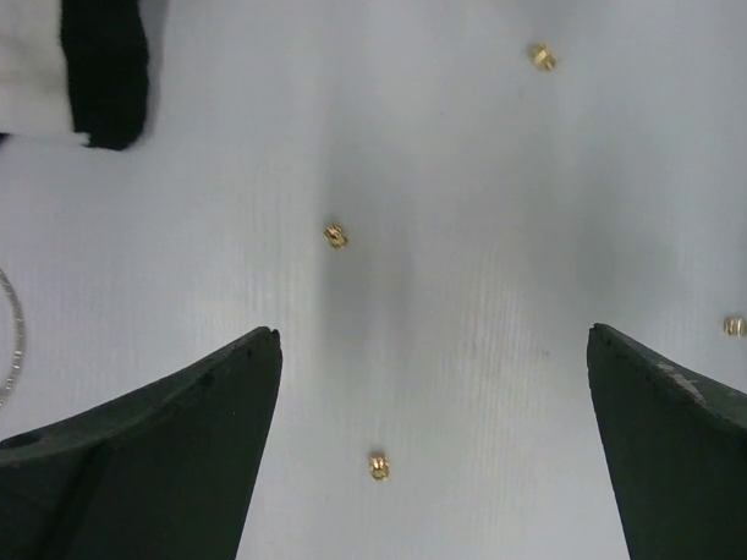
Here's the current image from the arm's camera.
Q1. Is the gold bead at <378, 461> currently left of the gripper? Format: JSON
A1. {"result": true}

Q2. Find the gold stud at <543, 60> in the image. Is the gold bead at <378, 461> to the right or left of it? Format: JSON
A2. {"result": "left"}

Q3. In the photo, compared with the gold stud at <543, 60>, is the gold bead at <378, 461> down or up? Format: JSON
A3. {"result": "down"}

